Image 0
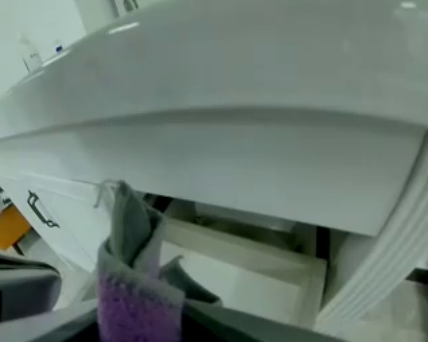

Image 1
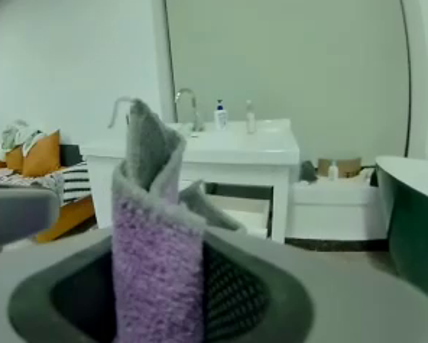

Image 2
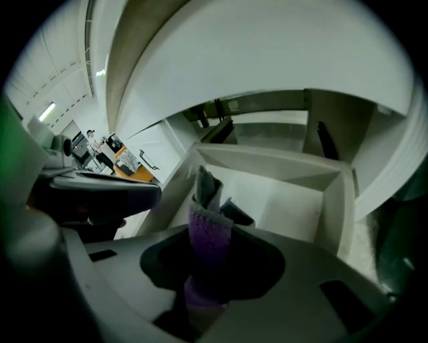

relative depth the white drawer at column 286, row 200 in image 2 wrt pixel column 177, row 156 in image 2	-9 centimeters.
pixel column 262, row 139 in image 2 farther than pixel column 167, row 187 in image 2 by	35 centimeters.
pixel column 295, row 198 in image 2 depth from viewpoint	12 centimeters.
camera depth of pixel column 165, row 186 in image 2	17 centimeters.
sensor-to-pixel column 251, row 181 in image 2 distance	17 centimeters.
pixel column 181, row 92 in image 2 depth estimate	9 centimeters.
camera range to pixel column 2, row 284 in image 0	5 centimeters.
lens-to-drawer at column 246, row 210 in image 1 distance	92 centimeters.
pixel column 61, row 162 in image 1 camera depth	162 centimeters.
